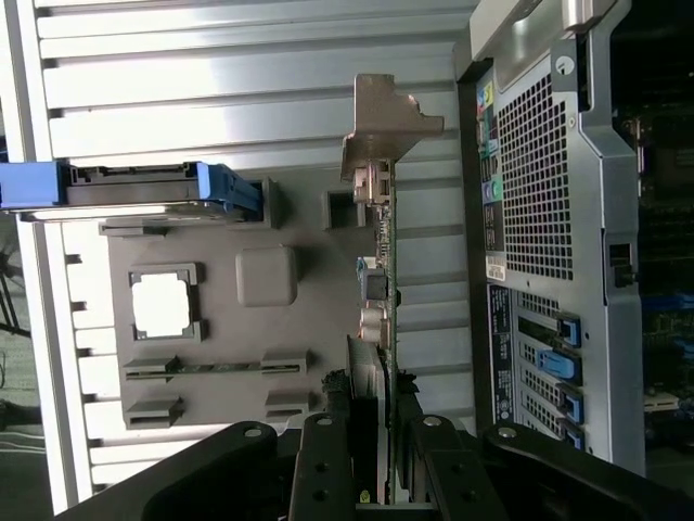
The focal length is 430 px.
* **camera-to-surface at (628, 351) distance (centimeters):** 19
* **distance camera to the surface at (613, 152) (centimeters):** 19
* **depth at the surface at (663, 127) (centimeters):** 34
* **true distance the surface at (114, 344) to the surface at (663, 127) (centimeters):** 48
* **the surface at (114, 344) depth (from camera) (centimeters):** 36
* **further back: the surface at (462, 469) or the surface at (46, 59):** surface at (46, 59)
